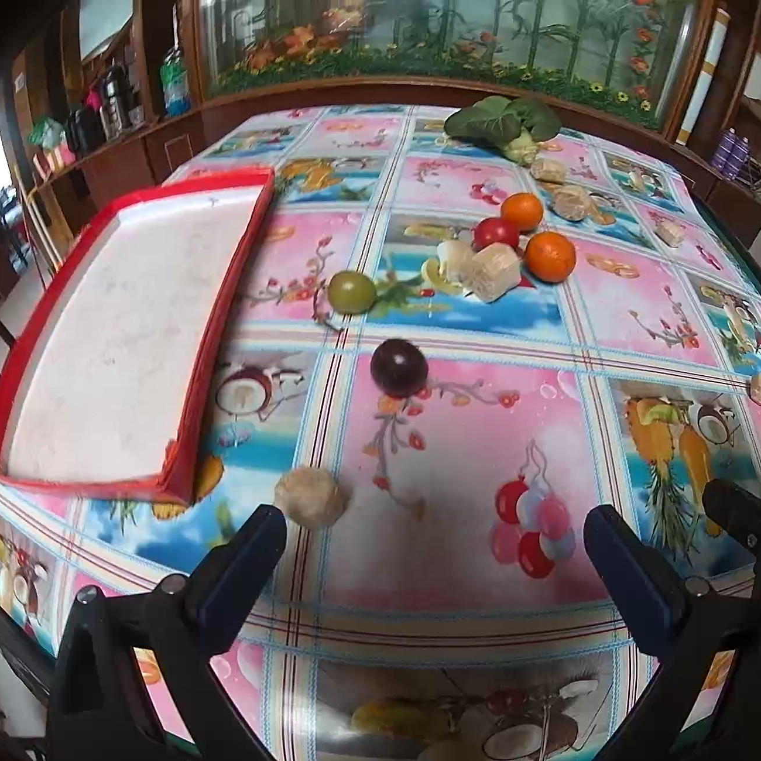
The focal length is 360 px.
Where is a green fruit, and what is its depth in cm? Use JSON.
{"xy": [352, 291], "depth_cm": 18.7}
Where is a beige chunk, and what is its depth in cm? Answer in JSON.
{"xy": [492, 276], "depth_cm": 20.0}
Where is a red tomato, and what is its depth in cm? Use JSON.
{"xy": [489, 230], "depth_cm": 21.9}
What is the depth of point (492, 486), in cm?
15.5
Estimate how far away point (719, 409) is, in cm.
19.4
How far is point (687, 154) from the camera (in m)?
0.859
